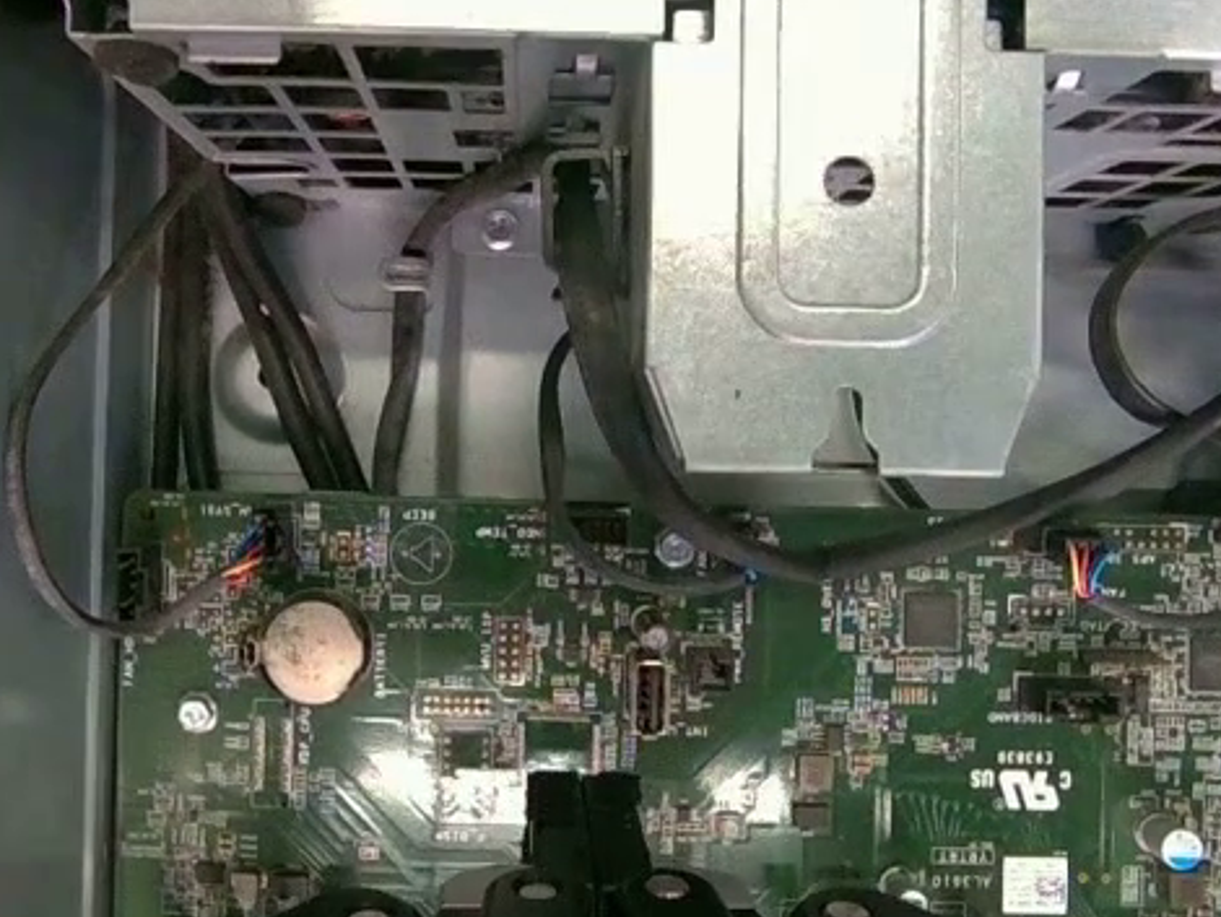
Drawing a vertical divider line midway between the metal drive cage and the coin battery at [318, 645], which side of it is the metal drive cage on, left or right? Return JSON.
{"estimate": "right"}
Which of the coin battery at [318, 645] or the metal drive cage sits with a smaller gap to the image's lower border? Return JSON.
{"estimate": "the coin battery"}
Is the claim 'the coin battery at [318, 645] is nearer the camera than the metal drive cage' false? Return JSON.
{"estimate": "yes"}
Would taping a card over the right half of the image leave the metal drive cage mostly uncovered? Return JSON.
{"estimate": "no"}
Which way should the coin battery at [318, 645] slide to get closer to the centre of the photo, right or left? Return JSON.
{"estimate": "right"}
